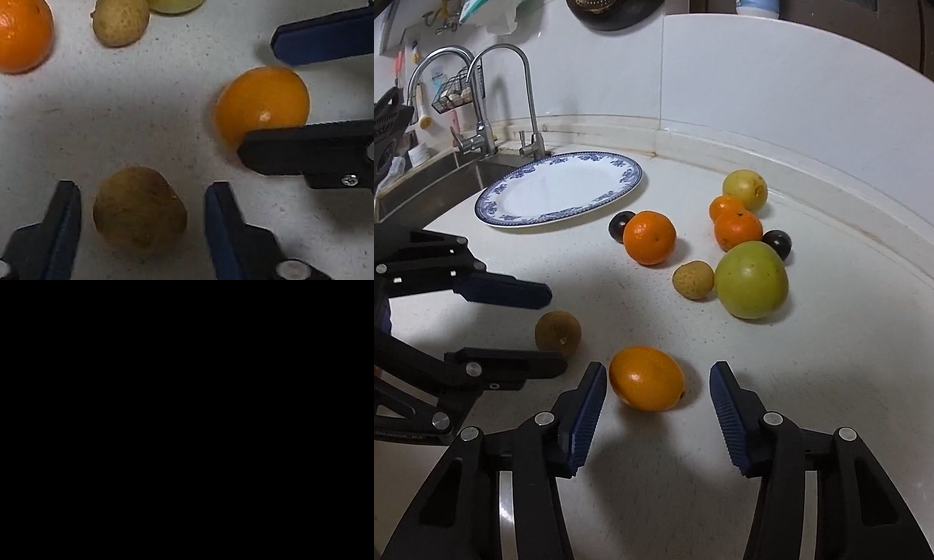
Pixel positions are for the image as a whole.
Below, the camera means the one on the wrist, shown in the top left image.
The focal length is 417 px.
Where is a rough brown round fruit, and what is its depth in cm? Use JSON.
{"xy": [139, 219], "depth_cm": 11.2}
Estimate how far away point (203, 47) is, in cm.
19.1
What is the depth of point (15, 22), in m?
0.158
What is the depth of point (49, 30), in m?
0.173
